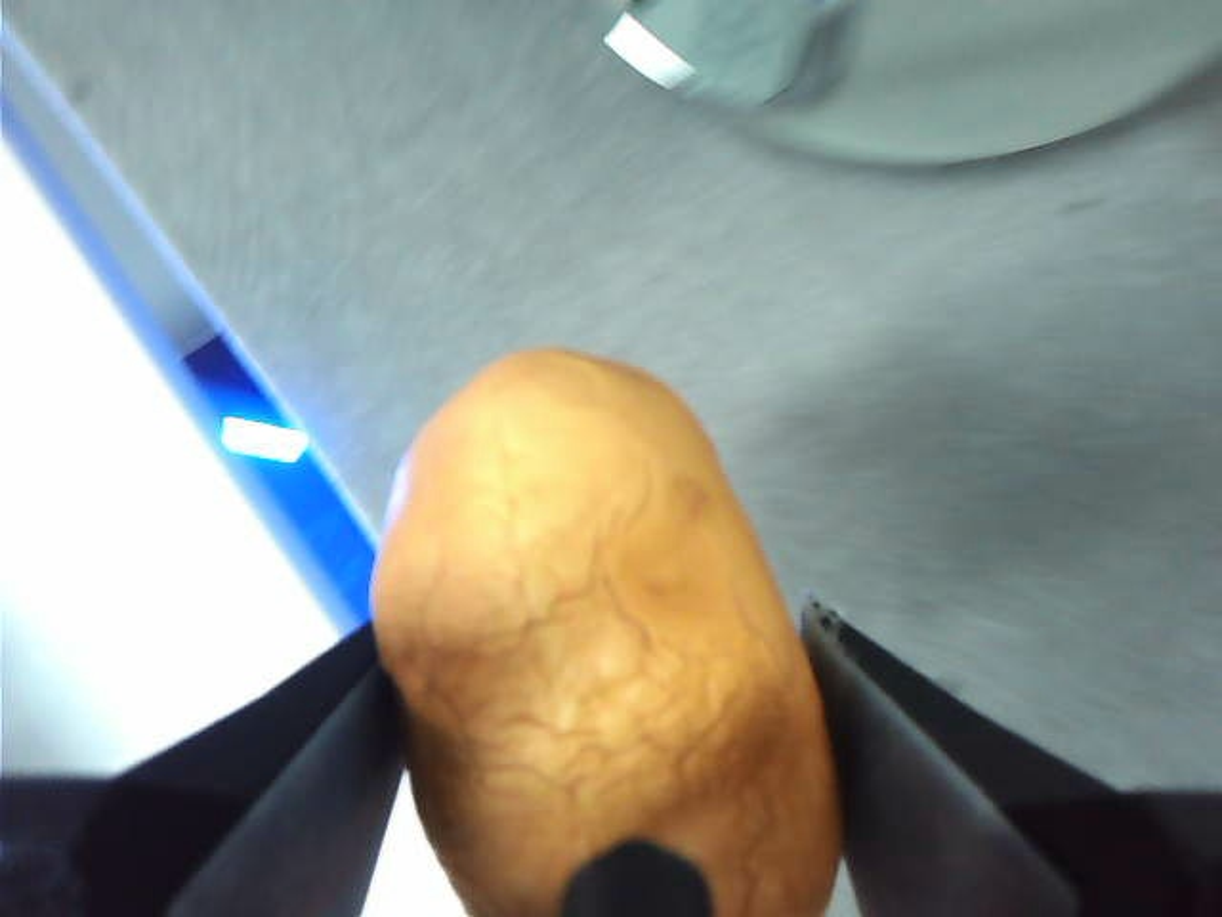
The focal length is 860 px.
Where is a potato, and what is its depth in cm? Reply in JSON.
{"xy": [592, 650], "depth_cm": 9.1}
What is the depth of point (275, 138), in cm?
28.3
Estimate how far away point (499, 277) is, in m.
0.287
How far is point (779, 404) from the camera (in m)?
0.290
